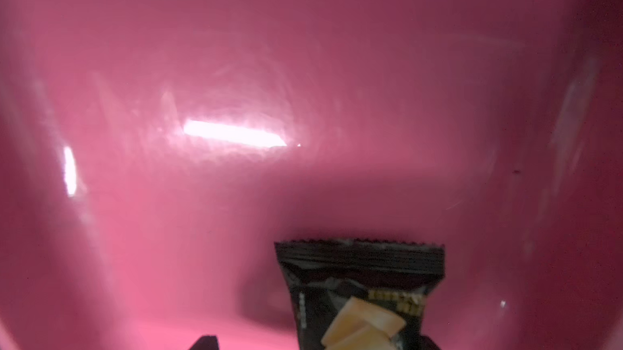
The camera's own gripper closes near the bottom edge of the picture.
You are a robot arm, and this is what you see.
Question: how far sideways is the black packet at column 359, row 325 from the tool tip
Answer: right by 14 millimetres

